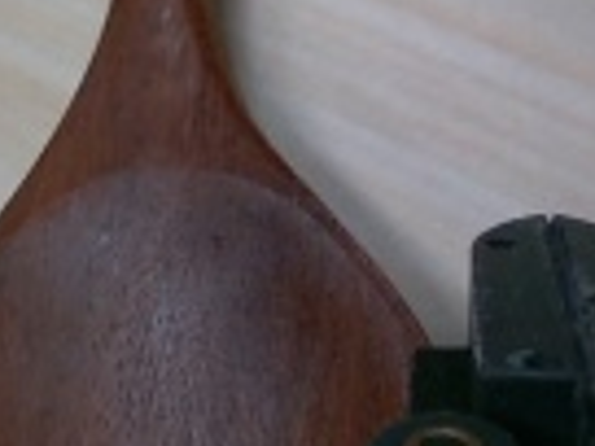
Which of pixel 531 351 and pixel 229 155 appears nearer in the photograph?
pixel 531 351

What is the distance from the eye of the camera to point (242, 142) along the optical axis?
113 millimetres

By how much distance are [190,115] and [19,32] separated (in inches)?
2.08

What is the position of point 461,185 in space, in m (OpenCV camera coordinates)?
(0.023, -0.005, 0.128)

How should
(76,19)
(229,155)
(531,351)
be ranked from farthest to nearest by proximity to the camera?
(76,19) → (229,155) → (531,351)

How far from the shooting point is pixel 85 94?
0.139 m

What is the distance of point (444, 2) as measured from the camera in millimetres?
139

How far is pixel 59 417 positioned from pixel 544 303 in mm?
50

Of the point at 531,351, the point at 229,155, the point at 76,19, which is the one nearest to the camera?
the point at 531,351

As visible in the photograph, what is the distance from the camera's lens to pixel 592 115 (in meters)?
0.127

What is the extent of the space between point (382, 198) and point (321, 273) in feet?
0.111

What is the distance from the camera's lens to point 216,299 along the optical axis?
0.100m

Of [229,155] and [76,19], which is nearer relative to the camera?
[229,155]

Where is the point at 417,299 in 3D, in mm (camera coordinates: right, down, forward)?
(15, 10, 118)

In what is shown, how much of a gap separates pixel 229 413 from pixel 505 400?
0.032 m

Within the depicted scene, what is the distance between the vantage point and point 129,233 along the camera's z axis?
106 millimetres

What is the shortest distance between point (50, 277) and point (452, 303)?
0.045 meters

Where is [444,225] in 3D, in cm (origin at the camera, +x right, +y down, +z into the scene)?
(2.0, 0.0, 12.7)

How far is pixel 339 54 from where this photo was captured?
5.50 inches

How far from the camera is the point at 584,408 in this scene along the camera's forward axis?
7.2 cm

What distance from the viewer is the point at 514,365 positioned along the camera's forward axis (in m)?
0.074
